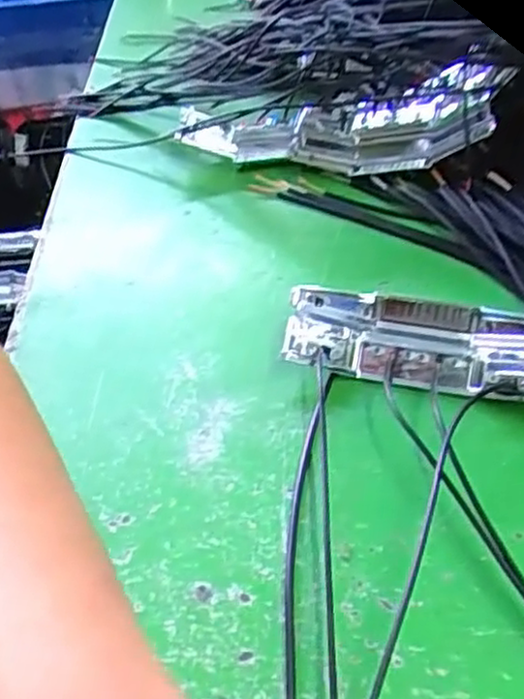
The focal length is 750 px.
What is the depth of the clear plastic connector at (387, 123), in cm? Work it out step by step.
Edges: (292, 144), (508, 80)
Actual size ≈ 11.3 cm
Size in the image = √((508 − 292)² + (144 − 80)²) = 225 px
Depth = focal length × actual size ÷ size in the image = 750 × 11.3 ÷ 225 = 37.7 cm
